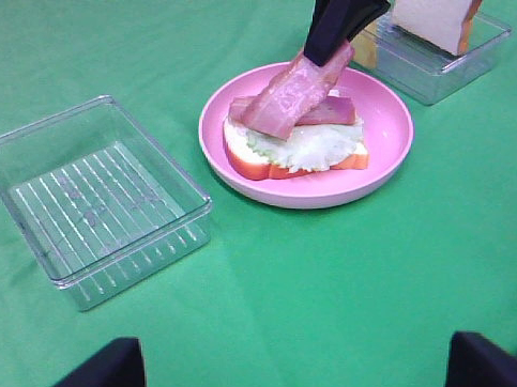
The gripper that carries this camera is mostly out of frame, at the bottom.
In which lateral direction, left or right, does the bacon strip seen at (303, 84) sit relative to the gripper? Return JSON.

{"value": "right"}

How far does the TCP still need to travel forward to reach the level of the bacon strip seen at (303, 84) in centimetres? A rough figure will do. Return JSON.

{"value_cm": 39}

